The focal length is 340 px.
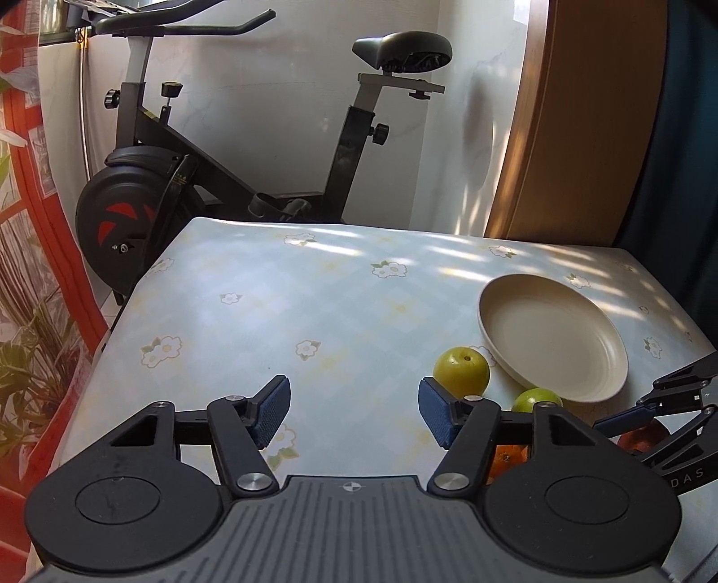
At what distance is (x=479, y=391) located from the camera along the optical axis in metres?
0.251

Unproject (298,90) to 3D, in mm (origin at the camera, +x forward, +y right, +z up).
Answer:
(868, -171, 653)

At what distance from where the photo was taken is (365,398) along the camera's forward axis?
0.269m

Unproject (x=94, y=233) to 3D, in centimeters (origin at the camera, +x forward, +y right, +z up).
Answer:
(76.6, -77.6, 20.8)

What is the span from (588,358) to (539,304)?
0.320ft

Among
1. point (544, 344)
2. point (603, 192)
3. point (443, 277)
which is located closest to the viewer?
point (544, 344)

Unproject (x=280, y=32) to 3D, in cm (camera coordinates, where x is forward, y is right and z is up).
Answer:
(73.3, -21.8, 80.5)

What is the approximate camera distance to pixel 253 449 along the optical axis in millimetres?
72

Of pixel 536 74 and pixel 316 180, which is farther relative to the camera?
pixel 316 180

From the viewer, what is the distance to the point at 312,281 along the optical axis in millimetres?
388

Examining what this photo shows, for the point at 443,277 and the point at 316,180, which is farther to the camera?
the point at 316,180

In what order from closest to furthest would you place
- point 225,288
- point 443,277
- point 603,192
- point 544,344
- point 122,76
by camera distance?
1. point 544,344
2. point 225,288
3. point 443,277
4. point 603,192
5. point 122,76

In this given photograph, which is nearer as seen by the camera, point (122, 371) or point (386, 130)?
point (122, 371)

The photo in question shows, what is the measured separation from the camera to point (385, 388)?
0.279 m

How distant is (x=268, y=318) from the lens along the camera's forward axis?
33.5cm

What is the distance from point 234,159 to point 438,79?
0.695 metres

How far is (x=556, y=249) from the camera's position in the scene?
1.696ft

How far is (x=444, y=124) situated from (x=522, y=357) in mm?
742

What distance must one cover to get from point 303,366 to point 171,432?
218mm

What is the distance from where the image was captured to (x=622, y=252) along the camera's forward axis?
55.3 cm

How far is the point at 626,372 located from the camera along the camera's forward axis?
0.262 metres

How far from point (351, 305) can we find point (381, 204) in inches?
33.77

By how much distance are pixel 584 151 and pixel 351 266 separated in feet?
1.540
